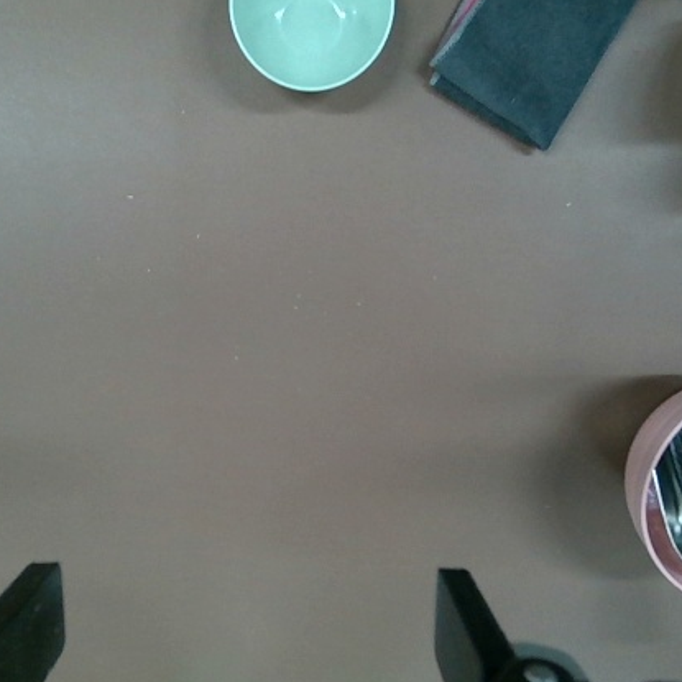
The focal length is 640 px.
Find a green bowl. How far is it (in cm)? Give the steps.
Position in the image: (313, 15)
Edge pixels: (232, 23), (391, 23)
Apparent span = 391 - 232 = 159 px
True span ≈ 12.1 cm
Distance = focal length · true span / apparent span = 640 · 12.1 / 159 = 48.7 cm
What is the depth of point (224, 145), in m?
0.532
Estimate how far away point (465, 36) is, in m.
0.494
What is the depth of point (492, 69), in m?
0.500
